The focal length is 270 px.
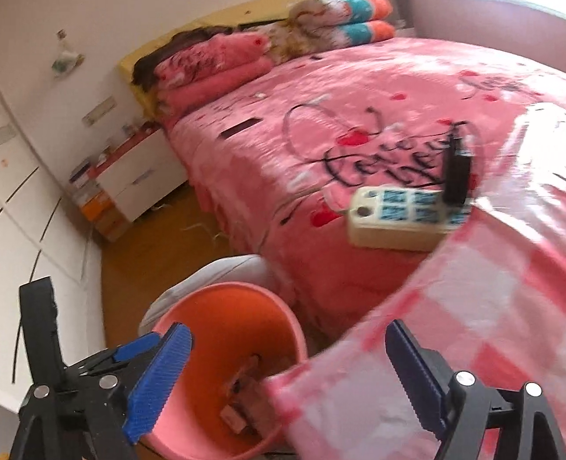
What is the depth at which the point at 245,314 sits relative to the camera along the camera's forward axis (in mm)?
328

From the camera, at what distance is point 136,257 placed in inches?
53.19

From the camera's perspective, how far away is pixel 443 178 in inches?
11.13

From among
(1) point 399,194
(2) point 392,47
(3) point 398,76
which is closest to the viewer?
(1) point 399,194

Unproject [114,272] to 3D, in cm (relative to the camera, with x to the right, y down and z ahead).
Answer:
(-99.0, 22.8, 134.6)

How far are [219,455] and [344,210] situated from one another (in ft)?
1.143

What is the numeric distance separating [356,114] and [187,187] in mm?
1310

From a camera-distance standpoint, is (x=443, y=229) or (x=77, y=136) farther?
(x=77, y=136)

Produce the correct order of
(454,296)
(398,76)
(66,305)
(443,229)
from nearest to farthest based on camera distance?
(454,296)
(443,229)
(398,76)
(66,305)

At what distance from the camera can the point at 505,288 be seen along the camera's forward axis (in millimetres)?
137

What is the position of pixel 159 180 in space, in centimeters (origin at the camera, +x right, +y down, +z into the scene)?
(-76.9, -31.9, 154.6)

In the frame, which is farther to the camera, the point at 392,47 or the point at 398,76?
the point at 392,47

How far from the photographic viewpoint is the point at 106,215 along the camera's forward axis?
148.1 cm

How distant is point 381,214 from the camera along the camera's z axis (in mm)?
304

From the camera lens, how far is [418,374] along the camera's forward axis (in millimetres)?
74

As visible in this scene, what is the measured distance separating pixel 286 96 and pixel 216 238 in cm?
66.5

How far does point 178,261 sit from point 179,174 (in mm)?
674

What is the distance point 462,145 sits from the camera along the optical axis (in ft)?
0.843

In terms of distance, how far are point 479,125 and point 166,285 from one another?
1.244m

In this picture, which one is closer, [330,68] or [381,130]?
[381,130]

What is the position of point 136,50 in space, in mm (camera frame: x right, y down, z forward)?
(-1011, -1263, 1358)

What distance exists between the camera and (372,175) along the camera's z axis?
42.4 centimetres

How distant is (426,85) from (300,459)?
0.902 metres
